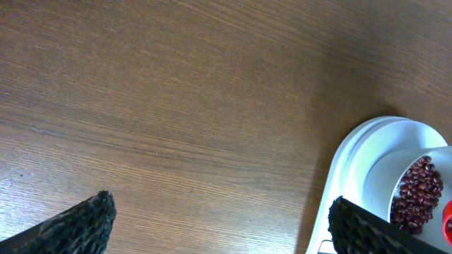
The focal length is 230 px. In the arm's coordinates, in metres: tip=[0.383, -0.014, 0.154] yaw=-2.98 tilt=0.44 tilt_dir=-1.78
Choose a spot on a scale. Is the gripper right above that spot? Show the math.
Scale: at (347, 176)
Spot straight below the gripper: (200, 151)
Gap right in the picture ~ 0.161 m
Gap up in the picture ~ -0.026 m
Picture right, in the arm's axes = (cos(yaw), sin(yaw)) = (cos(-2.98), sin(-2.98)) = (-0.987, -0.161)
Picture up, in the arm's axes = (-sin(yaw), cos(yaw)) = (0.161, -0.987)
Move = gap right * picture right + gap up * picture up = 0.161 * (-0.987, -0.161) + (-0.026) * (0.161, -0.987) = (-0.163, 0.000) m
Target = tip + move = (0.383, -0.014) + (-0.163, 0.000) = (0.220, -0.014) m
Distance to move = sqrt((-0.163)**2 + 0.000**2) = 0.163 m
Lined up (within 0.02 m)? 0.163 >= 0.02, so no
